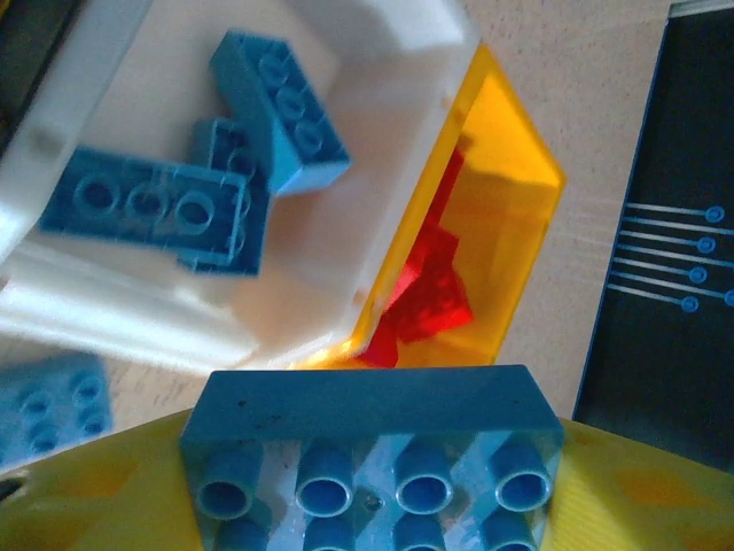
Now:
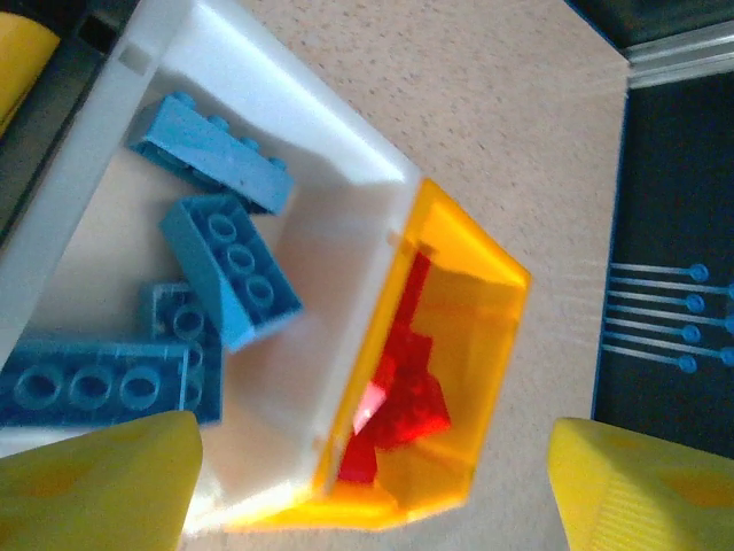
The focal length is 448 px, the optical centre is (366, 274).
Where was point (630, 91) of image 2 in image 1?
[671, 18]
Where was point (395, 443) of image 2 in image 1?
[415, 336]
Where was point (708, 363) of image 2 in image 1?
[710, 303]
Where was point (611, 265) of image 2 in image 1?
[627, 205]
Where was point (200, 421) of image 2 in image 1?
[238, 272]
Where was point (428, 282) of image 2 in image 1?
[459, 182]
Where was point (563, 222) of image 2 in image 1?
[588, 149]
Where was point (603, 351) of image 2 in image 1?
[608, 290]
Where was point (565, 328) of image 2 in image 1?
[577, 259]
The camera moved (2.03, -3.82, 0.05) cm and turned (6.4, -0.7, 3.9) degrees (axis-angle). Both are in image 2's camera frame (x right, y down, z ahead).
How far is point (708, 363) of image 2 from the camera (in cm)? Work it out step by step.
Match in image 1: (710, 303)
Lens distortion: small
With the camera's turn undone = (710, 303) rotated by (-6.4, 0.7, -3.9) degrees = (725, 330)
Parallax in y = 330 - 363 = -33 px
Pixels from centre = 330 - 274 = 56 px
Depth = (focal length * move down - pixels from centre * move ahead) / parallax = (448 * (-3.82) - 56 * 0.05) / (-33) = (-1711.36 - 2.8) / (-33) = -1714.16 / (-33) = 51.9 cm
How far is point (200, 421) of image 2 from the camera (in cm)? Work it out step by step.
Match in image 1: (238, 272)
Lens distortion: small
With the camera's turn undone = (238, 272) rotated by (-6.4, 0.7, -3.9) degrees = (245, 331)
Parallax in y = 331 - 421 = -90 px
Pixels from centre = 331 - 274 = 57 px
Depth = (focal length * move down - pixels from centre * move ahead) / parallax = (448 * (-3.82) - 57 * 0.05) / (-90) = (-1711.36 - 2.85) / (-90) = -1714.21 / (-90) = 19.0 cm
